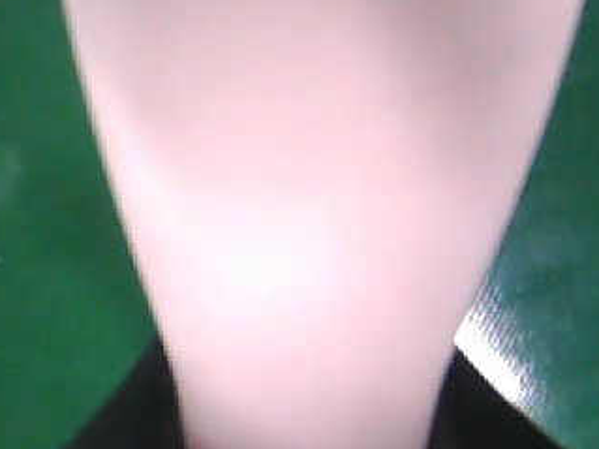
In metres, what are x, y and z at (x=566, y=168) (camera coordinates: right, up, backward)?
(0.045, 0.010, -0.156)

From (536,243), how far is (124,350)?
0.079m

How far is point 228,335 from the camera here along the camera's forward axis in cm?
9.0

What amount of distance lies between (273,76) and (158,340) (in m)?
0.038

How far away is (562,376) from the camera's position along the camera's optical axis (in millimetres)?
181

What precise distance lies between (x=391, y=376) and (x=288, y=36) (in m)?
0.042

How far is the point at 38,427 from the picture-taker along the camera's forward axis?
7.48 inches

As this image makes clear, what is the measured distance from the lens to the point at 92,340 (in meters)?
0.178

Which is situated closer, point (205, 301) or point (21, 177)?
point (205, 301)

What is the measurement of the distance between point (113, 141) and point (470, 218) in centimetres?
3.6

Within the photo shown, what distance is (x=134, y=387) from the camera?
3.75 inches

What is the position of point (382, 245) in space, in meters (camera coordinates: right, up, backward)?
(0.008, -0.002, -0.085)

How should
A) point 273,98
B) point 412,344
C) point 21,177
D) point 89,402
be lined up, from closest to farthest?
point 273,98
point 412,344
point 21,177
point 89,402

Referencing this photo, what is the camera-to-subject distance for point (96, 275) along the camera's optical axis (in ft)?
0.557

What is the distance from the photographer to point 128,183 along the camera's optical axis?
0.090m

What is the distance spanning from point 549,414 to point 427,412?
0.102 m

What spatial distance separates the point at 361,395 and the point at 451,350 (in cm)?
1.5

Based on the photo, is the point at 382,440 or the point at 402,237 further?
the point at 382,440

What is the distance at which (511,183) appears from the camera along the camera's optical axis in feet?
0.405

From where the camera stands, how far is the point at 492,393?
0.307ft

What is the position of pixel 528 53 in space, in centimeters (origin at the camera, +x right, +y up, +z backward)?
(3.1, 2.3, -12.5)

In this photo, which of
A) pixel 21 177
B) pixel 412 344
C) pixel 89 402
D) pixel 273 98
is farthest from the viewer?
pixel 89 402

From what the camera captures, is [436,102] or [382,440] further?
[382,440]
